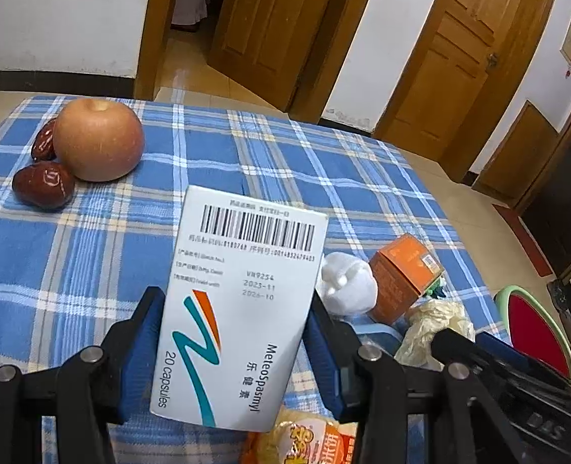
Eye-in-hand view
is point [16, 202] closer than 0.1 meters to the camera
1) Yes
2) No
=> 2
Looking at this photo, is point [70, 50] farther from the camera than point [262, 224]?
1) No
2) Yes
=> 2
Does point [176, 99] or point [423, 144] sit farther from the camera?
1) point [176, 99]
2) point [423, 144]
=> 2
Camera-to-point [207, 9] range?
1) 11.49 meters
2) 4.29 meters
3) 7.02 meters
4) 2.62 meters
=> 4
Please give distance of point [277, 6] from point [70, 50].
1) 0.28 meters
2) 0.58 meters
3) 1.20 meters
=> 3
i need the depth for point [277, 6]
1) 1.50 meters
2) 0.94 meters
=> 1
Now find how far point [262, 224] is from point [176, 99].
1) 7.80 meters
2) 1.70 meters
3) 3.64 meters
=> 2
